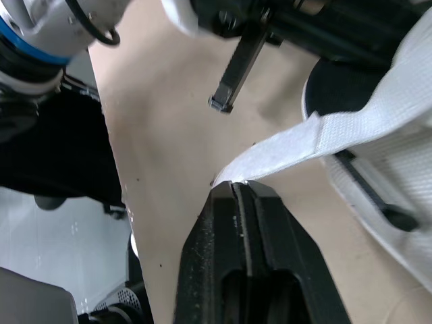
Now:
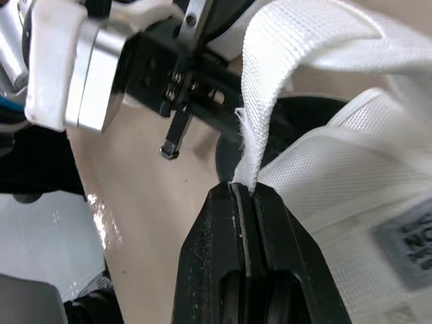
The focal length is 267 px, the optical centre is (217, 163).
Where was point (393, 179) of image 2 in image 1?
out of view
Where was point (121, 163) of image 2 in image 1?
[163, 137]
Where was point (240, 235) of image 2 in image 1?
on the gripper
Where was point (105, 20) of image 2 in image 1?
out of view
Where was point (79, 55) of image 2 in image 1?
out of view
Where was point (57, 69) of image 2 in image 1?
out of view
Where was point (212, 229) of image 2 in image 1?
on the gripper
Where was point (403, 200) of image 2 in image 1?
out of view
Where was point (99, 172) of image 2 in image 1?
[134, 150]
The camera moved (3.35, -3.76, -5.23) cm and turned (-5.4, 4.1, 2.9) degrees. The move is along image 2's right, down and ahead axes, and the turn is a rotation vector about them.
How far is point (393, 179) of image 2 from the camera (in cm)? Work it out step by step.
Same point in image 1: out of view, so can't triangulate
Estimated depth ≈ 10.8 cm
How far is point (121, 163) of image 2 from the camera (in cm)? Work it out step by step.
Same point in image 1: (163, 137)
Lens distortion: small
Without the rotation = (163, 137) rotated by (5.4, -4.1, -2.9) degrees = (140, 114)
Shift in y = 114 − 163 = -49 px
Pixels from centre = 114 − 163 = -49 px
Depth = (focal length × move down − pixels from centre × move ahead) ÷ shift = (267 × (-3.76) − (-49) × (-5.23)) ÷ (-49) = (-1003.92 − 256.27) ÷ (-49) = -1260.19 ÷ (-49) = 25.7 cm
